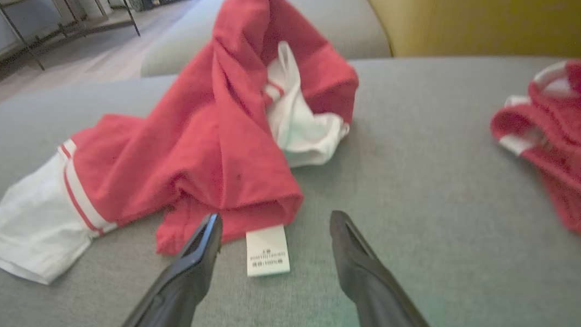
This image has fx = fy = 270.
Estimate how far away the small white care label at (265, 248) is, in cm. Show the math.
Physical size ≈ 3.1 cm
Endpoints: (263, 229), (269, 274)
Size in the image = √((269 − 263)² + (274 − 229)²) = 45 px
Depth = focal length × physical size ÷ size in the image = 270 × 3.1 ÷ 45 = 18.6 cm
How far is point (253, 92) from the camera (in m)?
0.184
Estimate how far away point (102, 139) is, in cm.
21.2
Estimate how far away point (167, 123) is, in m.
0.196
